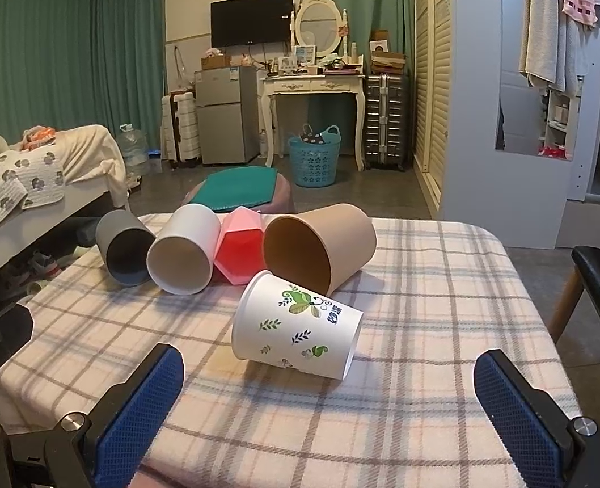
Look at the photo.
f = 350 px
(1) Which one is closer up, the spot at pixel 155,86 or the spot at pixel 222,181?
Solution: the spot at pixel 222,181
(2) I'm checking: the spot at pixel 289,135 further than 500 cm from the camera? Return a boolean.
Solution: false
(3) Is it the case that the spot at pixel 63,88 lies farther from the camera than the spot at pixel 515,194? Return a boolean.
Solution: true
